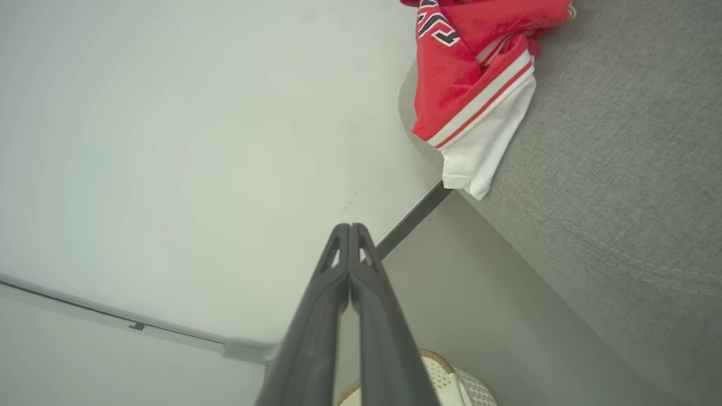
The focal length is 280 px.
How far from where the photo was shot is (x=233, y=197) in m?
0.649

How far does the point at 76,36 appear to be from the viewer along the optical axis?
0.418 m

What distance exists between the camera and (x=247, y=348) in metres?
0.965

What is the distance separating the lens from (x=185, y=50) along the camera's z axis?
0.467m

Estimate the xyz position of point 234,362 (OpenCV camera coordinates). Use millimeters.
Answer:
(-425, 467, 922)

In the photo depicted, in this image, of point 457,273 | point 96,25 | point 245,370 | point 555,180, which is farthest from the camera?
point 245,370

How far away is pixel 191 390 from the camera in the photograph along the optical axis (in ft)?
2.575

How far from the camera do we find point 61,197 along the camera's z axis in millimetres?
565

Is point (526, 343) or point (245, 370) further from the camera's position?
point (245, 370)

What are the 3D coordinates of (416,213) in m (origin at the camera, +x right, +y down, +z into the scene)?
(0.153, -0.027, 0.770)

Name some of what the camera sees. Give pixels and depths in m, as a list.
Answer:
- clothing [474,73]: 0.221 m

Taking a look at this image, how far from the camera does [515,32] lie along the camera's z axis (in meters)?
0.204

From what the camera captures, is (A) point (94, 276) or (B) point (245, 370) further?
(B) point (245, 370)

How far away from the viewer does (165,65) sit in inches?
18.63

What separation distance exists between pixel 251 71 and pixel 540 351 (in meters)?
0.693

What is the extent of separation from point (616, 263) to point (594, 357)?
1.096ft

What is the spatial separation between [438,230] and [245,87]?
54.5 centimetres

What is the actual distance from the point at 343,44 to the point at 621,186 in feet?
1.640
